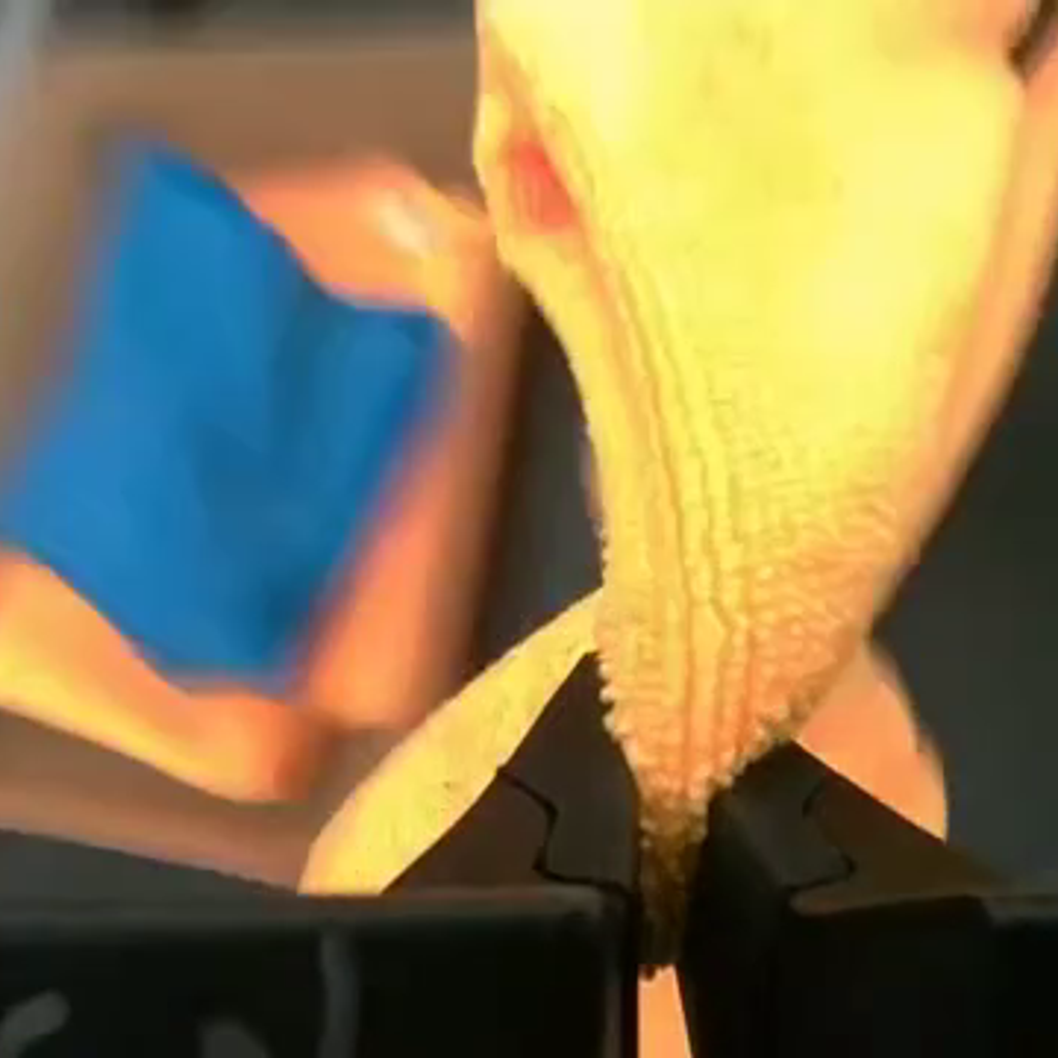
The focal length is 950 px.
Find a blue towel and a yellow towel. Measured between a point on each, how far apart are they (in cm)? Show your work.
Blue towel: pixel (233, 409), depth: about 29.5 cm
Yellow towel: pixel (783, 166), depth: about 9.4 cm
Gap across the image: about 12.2 cm
Depth gap = 29.5 - 9.4 = 20.1 cm
Total distance = sqrt(gap across the image^2 + depth gap^2) = sqrt(12.2^2 + 20.1^2) = 23.5 cm
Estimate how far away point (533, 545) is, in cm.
30.2
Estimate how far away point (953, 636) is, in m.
0.272
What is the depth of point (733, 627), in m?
0.081
